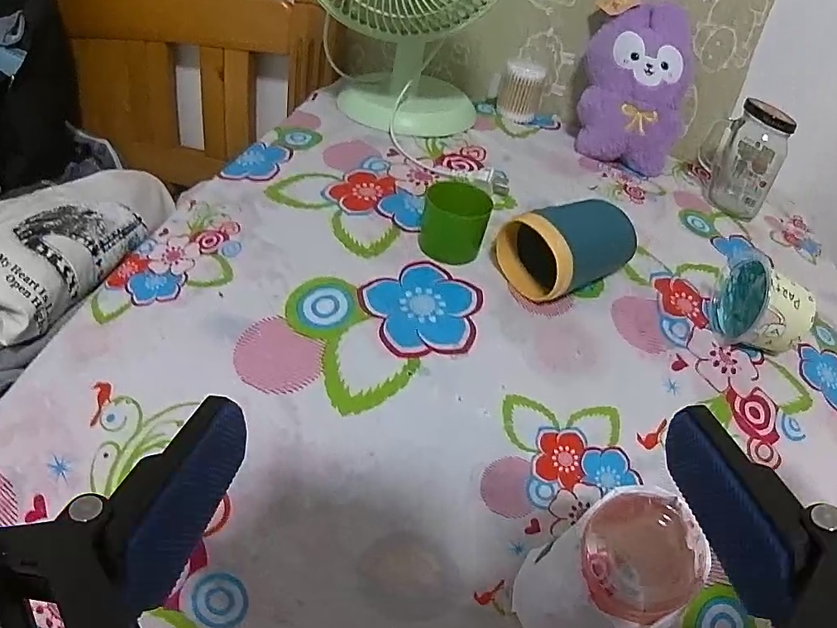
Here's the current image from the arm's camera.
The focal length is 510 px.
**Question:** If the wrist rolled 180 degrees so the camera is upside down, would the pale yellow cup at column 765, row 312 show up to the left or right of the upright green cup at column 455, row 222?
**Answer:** Left

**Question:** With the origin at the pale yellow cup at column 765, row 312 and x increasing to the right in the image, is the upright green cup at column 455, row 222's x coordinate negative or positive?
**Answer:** Negative

